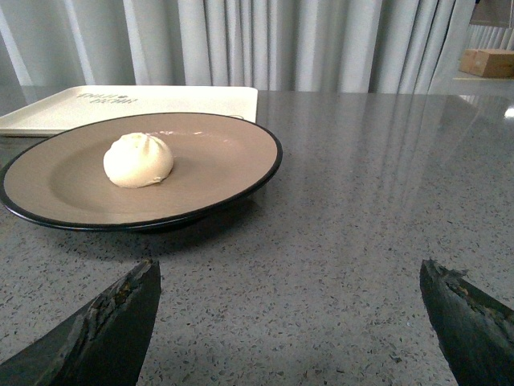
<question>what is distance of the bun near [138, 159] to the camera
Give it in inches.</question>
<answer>Approximately 10.3 inches.</answer>
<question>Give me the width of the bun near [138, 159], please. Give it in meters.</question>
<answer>Approximately 0.056 meters.</answer>
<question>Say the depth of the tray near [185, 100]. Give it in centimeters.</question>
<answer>Approximately 58.3 centimeters.</answer>
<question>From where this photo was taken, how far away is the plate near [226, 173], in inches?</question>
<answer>Approximately 11.6 inches.</answer>
